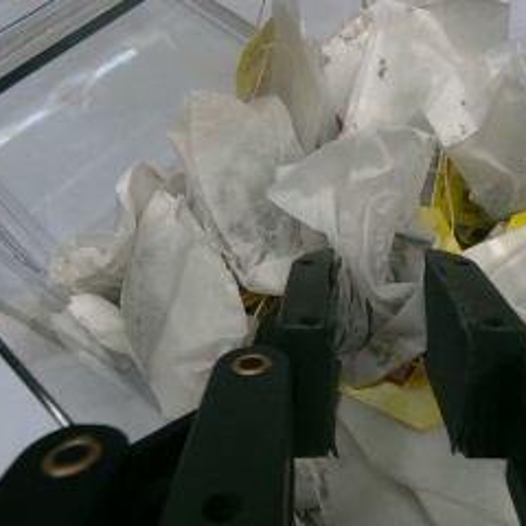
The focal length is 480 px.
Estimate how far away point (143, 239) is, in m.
0.127
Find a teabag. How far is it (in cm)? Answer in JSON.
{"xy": [88, 261], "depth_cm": 13.2}
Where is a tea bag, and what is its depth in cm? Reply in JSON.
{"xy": [235, 139], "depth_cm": 12.6}
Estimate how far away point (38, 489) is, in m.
0.049
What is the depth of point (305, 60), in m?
0.121
